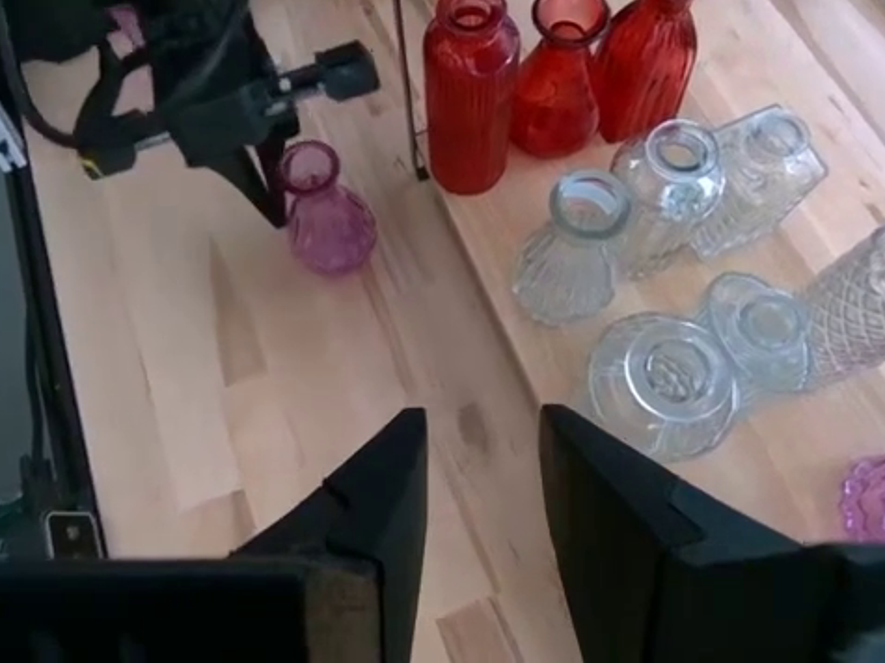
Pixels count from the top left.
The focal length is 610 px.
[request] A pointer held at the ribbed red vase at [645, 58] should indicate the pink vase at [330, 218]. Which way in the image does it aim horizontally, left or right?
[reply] left
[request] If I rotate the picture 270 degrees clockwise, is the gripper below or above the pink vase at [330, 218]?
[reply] above
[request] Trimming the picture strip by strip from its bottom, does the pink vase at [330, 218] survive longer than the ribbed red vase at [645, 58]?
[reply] no
